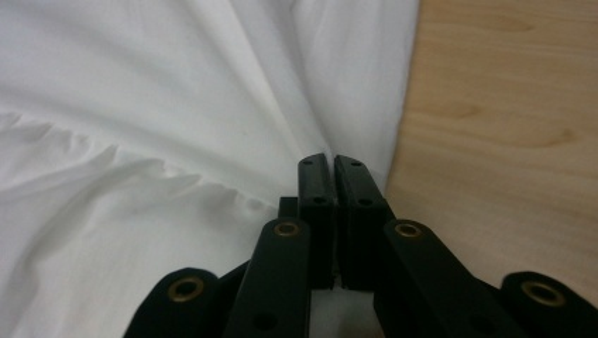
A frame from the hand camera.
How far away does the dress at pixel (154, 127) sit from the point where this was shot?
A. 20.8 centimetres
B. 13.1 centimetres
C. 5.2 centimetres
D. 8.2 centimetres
B
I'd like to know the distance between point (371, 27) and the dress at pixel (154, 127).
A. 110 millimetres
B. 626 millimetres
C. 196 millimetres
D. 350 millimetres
A
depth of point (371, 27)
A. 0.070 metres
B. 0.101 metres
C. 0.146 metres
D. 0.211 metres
C
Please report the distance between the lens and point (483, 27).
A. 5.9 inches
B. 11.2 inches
A
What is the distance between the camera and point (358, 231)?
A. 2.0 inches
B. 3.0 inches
B
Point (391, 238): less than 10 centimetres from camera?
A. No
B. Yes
B
